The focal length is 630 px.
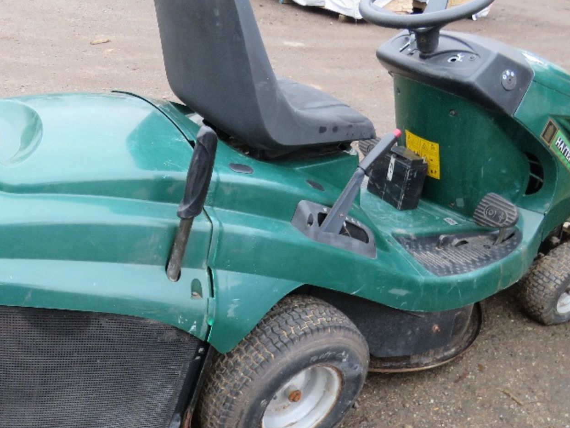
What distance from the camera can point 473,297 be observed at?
2.38 m

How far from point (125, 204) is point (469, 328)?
1.81m

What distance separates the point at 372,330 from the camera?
2.24 metres

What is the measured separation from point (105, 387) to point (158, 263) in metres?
0.36

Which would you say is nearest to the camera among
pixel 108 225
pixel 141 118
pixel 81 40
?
pixel 108 225

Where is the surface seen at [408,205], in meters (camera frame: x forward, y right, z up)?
(2.75, 0.53, 0.03)

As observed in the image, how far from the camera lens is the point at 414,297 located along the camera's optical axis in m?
2.15

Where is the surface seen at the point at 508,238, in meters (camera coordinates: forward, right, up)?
(2.66, 0.92, -0.10)

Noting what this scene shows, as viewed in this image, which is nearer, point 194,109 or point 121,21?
point 194,109

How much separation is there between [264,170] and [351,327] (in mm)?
561

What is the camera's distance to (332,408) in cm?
208

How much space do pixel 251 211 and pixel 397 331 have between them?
0.84 metres

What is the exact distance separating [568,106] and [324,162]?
121 cm

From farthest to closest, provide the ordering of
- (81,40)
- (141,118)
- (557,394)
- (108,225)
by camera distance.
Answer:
(81,40), (557,394), (141,118), (108,225)

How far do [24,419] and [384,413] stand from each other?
1.38 meters

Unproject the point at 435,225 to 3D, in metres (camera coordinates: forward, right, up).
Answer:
(2.66, 0.62, -0.05)

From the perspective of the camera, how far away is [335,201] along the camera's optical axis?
6.60 feet

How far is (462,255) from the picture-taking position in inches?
98.2

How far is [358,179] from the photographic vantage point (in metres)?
1.87

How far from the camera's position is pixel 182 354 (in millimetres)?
1670

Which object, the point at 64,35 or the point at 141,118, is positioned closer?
the point at 141,118

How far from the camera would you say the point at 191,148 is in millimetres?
1790

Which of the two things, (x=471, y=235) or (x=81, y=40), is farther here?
(x=81, y=40)
